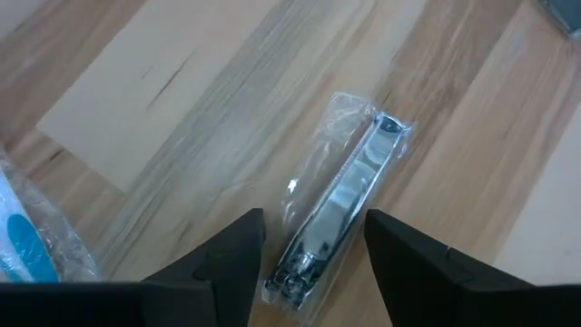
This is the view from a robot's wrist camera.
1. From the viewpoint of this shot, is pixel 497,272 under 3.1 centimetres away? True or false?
False.
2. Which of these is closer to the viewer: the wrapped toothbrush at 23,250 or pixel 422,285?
Pixel 422,285.
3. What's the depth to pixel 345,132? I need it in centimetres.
11.4 centimetres.
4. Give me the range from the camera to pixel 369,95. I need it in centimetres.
11.6 centimetres.
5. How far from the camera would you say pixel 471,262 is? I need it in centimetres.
6.5 centimetres.
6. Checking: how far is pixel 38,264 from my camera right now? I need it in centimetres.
9.9 centimetres.
